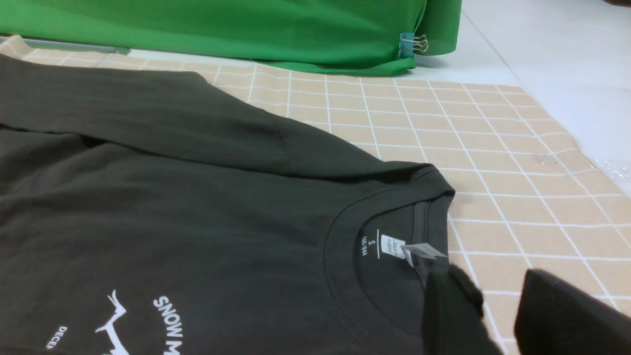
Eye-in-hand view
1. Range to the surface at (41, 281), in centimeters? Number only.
29.0
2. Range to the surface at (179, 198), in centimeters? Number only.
36.7
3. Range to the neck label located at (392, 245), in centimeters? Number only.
34.3
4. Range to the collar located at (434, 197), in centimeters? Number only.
39.1
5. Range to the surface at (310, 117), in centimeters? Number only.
50.2
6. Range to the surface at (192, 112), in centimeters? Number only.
47.1
